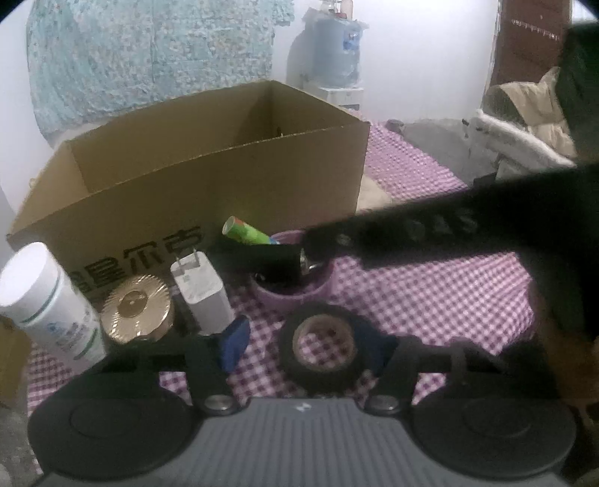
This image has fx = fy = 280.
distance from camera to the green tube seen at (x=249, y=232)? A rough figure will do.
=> About 8 inches
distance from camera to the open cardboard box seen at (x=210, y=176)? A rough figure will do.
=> About 7 inches
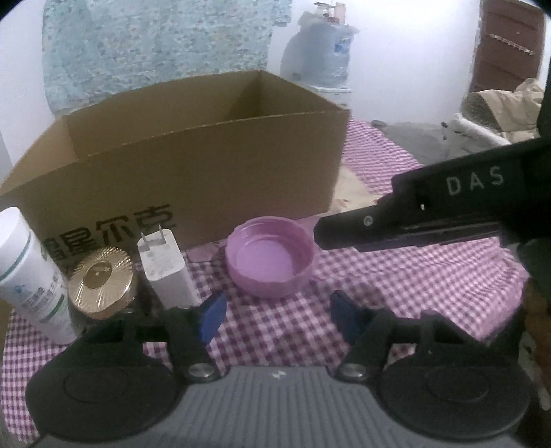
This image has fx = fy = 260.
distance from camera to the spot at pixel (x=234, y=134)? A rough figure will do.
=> About 7 inches
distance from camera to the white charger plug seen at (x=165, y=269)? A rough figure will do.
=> About 6 inches
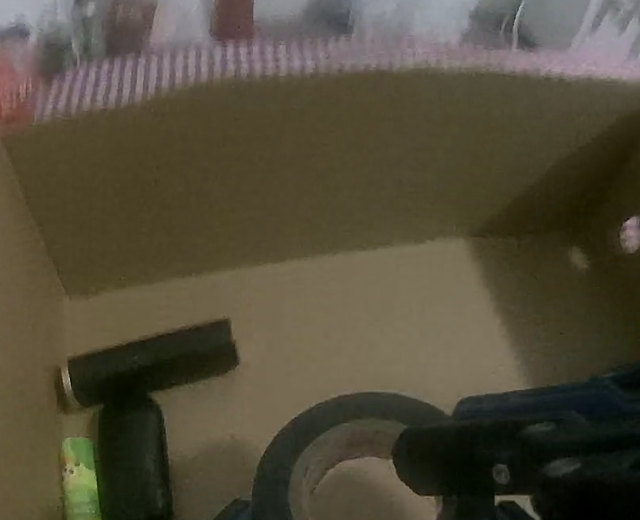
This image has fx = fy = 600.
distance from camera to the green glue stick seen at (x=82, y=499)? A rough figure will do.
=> About 8 inches
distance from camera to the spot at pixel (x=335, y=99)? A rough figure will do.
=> About 9 inches
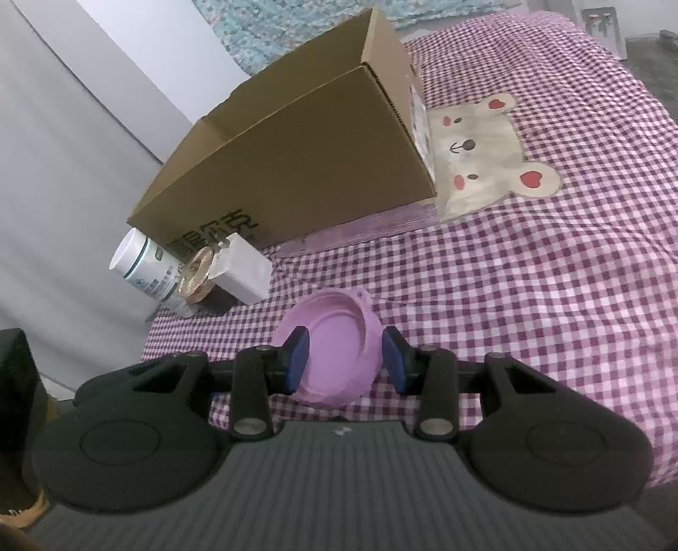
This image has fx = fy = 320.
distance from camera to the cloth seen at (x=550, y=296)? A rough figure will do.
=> About 5 inches
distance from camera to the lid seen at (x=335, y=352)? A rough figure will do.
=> About 5 inches
